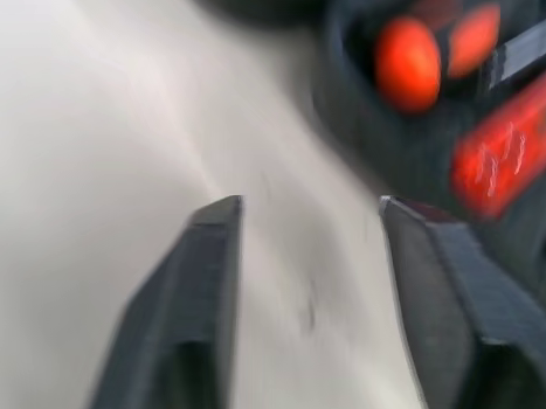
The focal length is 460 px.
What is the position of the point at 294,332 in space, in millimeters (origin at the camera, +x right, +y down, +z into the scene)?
(5, 30, 109)

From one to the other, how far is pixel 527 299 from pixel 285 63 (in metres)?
0.108

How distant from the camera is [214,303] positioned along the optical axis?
67 millimetres

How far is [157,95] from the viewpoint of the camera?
0.443 feet

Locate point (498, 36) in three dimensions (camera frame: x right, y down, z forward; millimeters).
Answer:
(74, -55, 149)

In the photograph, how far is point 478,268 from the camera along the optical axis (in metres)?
0.071

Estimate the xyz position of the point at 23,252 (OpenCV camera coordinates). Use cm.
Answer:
(-5.8, 1.1, 10.8)

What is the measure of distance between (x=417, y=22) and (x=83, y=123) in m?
0.101

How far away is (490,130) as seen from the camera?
0.415 feet

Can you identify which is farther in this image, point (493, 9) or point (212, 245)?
point (493, 9)

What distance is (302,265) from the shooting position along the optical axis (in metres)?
0.119

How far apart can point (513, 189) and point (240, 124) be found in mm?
78

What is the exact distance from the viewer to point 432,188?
0.382 feet

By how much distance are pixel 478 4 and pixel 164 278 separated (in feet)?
0.447

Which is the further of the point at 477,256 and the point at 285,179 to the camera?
the point at 285,179

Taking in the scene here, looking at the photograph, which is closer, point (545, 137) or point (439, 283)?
point (439, 283)

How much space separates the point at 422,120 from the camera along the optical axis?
0.130 meters

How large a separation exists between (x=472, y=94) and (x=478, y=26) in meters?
0.022

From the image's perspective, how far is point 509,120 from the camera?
0.423 feet

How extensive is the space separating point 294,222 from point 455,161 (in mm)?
45

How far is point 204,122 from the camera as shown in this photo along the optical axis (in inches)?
5.30
